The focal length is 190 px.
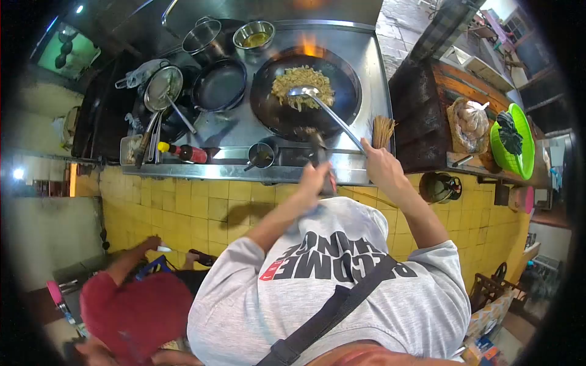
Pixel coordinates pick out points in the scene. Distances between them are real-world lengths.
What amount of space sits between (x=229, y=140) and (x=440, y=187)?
4.625 feet

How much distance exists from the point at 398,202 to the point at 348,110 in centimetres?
41.3

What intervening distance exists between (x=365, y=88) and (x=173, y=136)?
0.921 m

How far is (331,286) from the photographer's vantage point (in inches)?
8.01

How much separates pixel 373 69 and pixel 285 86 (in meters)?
0.442

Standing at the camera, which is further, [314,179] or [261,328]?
[314,179]

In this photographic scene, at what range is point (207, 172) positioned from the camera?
30.16 inches

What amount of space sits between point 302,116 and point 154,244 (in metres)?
0.974

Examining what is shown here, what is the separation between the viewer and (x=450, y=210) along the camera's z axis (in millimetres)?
922

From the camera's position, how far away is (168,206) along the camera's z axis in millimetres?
1527

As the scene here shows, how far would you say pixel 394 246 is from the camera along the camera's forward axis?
125.7 cm

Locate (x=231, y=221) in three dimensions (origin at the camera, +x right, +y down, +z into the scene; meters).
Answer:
(-0.452, 0.317, 1.406)

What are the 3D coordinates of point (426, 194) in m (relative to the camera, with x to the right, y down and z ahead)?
(1.038, 0.106, 1.145)

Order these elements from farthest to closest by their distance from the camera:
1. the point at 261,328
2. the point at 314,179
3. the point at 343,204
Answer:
the point at 343,204
the point at 314,179
the point at 261,328

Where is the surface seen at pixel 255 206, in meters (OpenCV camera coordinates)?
(-0.256, 0.197, 1.405)

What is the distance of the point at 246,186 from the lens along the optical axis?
4.675 ft

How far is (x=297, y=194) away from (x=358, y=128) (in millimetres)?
469

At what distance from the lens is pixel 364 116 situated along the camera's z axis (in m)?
0.711

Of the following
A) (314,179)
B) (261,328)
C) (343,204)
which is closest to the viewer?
(261,328)

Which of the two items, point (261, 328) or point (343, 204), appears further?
point (343, 204)

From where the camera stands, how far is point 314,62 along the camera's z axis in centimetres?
62.3

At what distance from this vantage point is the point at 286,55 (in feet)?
2.008
